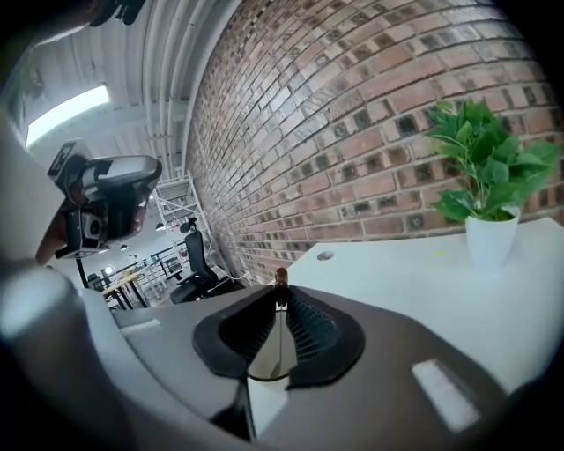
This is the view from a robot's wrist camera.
[request] Quick one: depth of the spoon at (280, 278)?
Options: 41 centimeters | 27 centimeters | 11 centimeters | 17 centimeters
[reply] 11 centimeters
[request] pixel (349, 292) vs pixel (170, 232), which is further away
Options: pixel (170, 232) | pixel (349, 292)
[reply] pixel (170, 232)
[request] Guess how far pixel (225, 167) is from the lens.
Options: 43 centimeters | 91 centimeters
[reply] 91 centimeters
